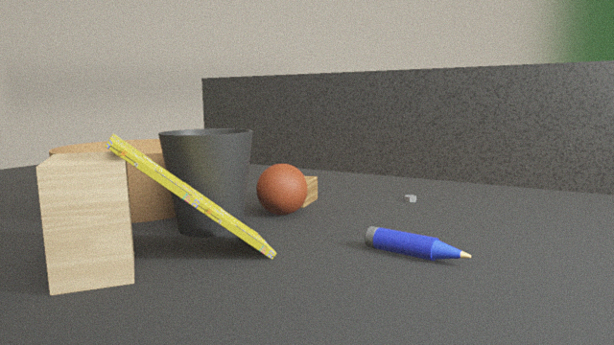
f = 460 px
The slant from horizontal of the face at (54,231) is 90°.
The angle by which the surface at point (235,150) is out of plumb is 8°.
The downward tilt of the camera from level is 9°.
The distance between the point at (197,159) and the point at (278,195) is 105 millimetres.
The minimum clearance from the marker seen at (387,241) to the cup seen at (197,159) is 127 millimetres.
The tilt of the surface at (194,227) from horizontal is 82°.
